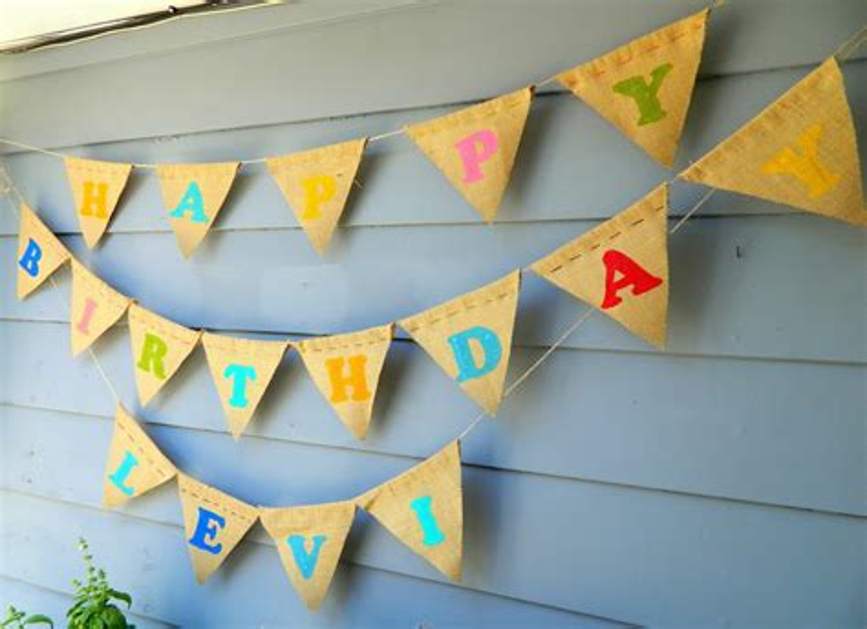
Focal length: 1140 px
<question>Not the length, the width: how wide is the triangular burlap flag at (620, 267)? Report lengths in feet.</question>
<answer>It's about 0.5 feet across.</answer>
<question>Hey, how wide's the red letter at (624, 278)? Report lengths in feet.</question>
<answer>Approximately 0.2 feet.</answer>
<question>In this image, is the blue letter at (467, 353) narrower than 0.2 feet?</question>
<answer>No.</answer>
